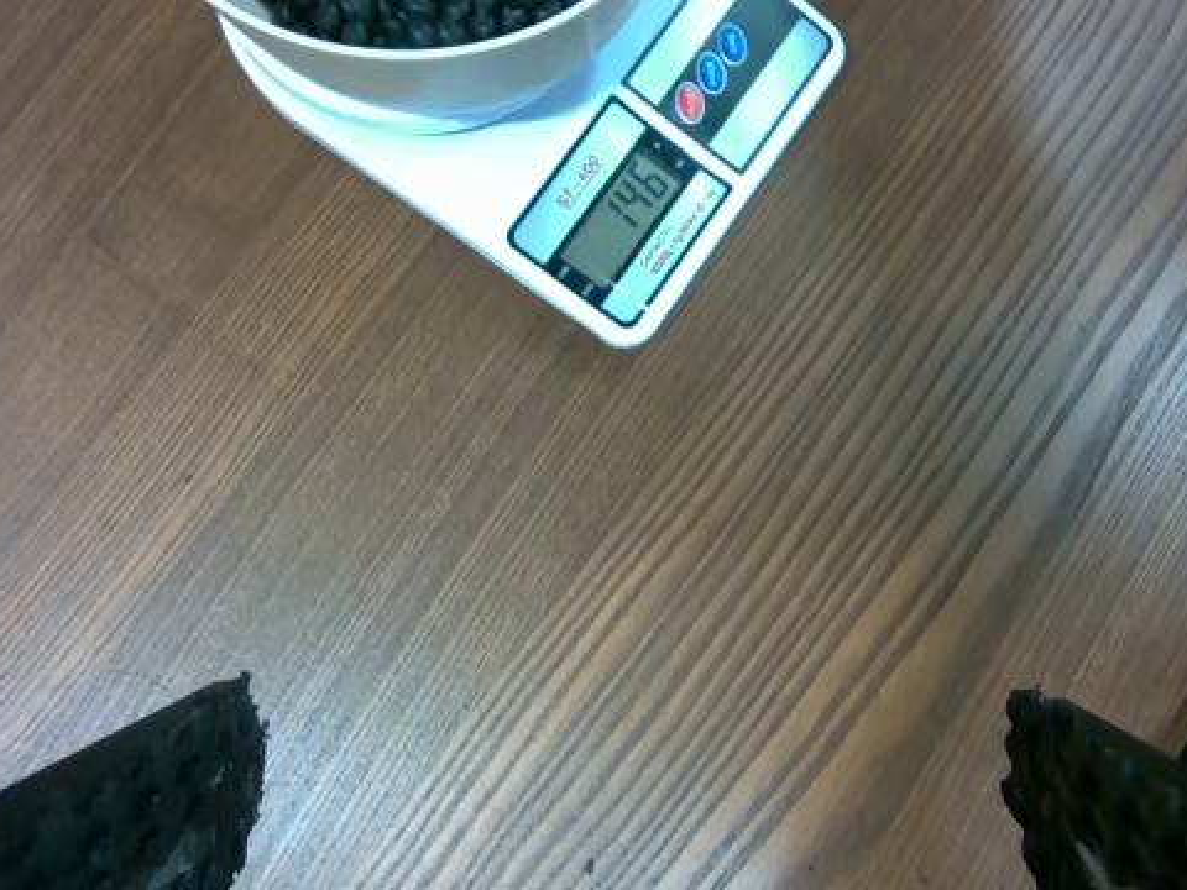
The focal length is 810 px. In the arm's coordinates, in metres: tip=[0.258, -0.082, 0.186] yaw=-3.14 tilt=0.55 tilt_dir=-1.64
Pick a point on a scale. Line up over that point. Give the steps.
Scale: at (592, 189)
Spot straight below the gripper: (625, 592)
Error right in the picture ≈ -0.015 m
Error up in the picture ≈ 0.144 m
Picture right, in the arm's axes = (cos(yaw), sin(yaw)) = (cos(-3.14), sin(-3.14)) = (-1.000, -0.002)
Picture up, in the arm's axes = (-sin(yaw), cos(yaw)) = (0.002, -1.000)
Move = error right × picture right + error up × picture up = -0.015 × (-1.000, -0.002) + 0.144 × (0.002, -1.000) = (0.015, -0.144) m
Goal = tip + move = (0.258, -0.082) + (0.015, -0.144) = (0.273, -0.226) m
Length of the move = √(0.015² + (-0.144)²) = 0.145 m
Already lined up (within 0.02 m)? 0.145 ≥ 0.02, so no
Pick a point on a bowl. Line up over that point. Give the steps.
Bowl: at (478, 77)
Spot straight below the gripper: (625, 592)
Error right in the picture ≈ -0.042 m
Error up in the picture ≈ 0.142 m
Picture right, in the arm's axes = (cos(yaw), sin(yaw)) = (cos(-3.14), sin(-3.14)) = (-1.000, -0.002)
Picture up, in the arm's axes = (-sin(yaw), cos(yaw)) = (0.002, -1.000)
Move = error right × picture right + error up × picture up = -0.042 × (-1.000, -0.002) + 0.142 × (0.002, -1.000) = (0.042, -0.142) m
Goal = tip + move = (0.258, -0.082) + (0.042, -0.142) = (0.300, -0.224) m
Length of the move = √(0.042² + (-0.142)²) = 0.148 m
Already lined up (within 0.02 m)? 0.148 ≥ 0.02, so no
